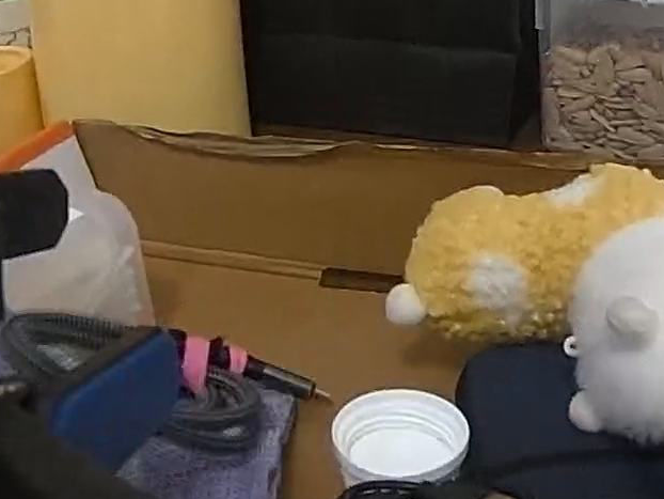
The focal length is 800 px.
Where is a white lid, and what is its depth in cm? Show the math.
Pixel: (398, 433)
Endpoints: (330, 440), (470, 432)
Size in the image = √((470 - 330)² + (440 - 432)²) = 140 px
Physical size ≈ 4.1 cm
Distance = focal length · physical size / size in the image = 800 · 4.1 / 140 = 23.4 cm
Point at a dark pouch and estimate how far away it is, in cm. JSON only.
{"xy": [574, 456], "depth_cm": 21.1}
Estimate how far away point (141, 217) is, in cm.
37.6
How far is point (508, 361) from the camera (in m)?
0.26
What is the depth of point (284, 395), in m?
0.26
